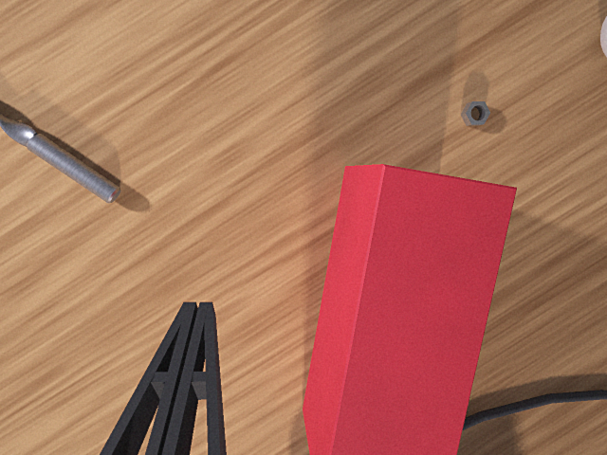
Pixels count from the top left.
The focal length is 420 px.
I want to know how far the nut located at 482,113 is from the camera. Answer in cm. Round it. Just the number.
24

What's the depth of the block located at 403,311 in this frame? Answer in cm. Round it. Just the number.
17

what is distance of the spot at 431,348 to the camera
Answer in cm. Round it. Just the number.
18

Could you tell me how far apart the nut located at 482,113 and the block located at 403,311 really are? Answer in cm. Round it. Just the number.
14

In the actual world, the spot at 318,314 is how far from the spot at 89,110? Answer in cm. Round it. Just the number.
17

